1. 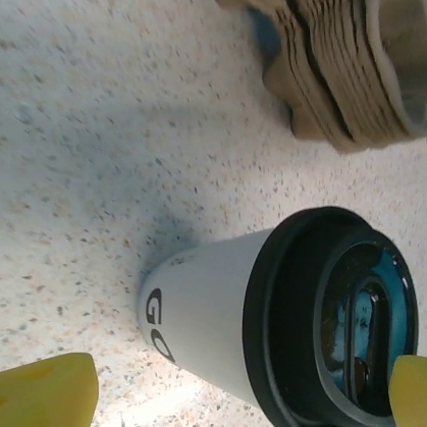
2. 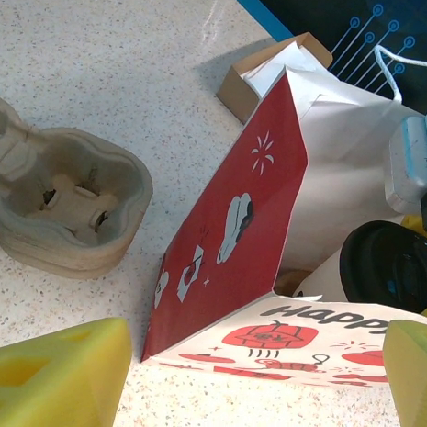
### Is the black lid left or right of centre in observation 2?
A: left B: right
B

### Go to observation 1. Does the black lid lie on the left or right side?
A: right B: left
A

